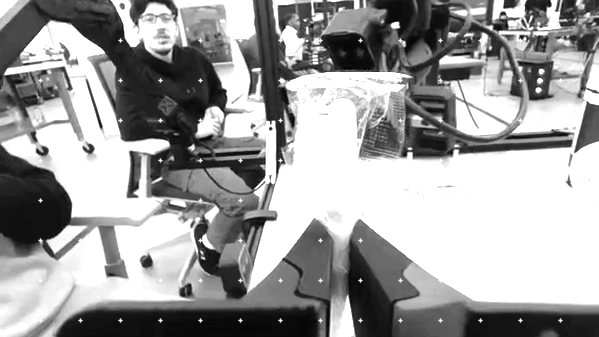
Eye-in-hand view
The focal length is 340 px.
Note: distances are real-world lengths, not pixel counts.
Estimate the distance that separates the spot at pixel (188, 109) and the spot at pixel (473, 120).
3.049 metres.
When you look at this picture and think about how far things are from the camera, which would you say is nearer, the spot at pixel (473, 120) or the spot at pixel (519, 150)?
The spot at pixel (519, 150).
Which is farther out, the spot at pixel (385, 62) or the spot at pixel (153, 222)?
The spot at pixel (153, 222).
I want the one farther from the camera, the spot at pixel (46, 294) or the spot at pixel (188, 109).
The spot at pixel (188, 109).
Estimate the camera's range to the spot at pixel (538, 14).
5.305 metres.
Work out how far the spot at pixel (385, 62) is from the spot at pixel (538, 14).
6.663 metres.
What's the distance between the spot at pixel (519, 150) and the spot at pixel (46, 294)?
1.045 metres.
